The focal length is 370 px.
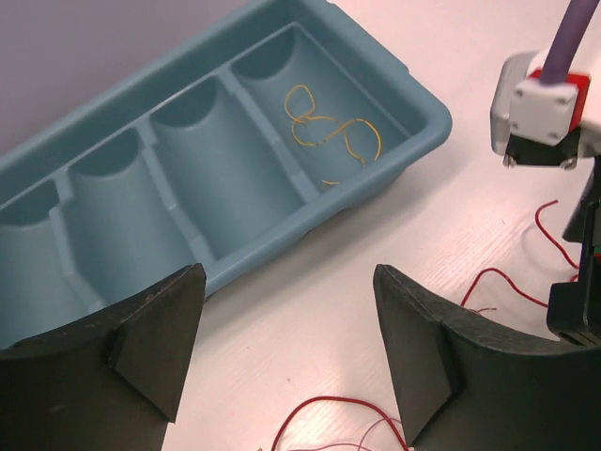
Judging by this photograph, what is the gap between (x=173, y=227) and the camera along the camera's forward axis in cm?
40.5

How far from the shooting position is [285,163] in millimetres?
367

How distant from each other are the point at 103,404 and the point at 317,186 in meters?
0.341

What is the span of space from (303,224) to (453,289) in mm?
156

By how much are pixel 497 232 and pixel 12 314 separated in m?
0.514

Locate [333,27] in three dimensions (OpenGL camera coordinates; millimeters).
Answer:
(33, 219, -393)

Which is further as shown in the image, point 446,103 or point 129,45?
point 129,45

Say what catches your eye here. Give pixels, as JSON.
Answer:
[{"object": "yellow cable", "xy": [336, 128]}]

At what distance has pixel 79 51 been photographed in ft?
1.422

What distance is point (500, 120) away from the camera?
0.140m

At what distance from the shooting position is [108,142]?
0.453m

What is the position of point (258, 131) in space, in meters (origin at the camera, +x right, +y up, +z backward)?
(-0.046, 0.103, -0.379)

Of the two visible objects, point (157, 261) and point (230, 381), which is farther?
point (157, 261)

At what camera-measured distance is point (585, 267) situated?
0.142m

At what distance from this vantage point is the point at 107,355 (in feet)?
0.255

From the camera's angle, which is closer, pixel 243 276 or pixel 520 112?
pixel 520 112

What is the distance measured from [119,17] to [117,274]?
30.8cm

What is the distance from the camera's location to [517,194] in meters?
0.361
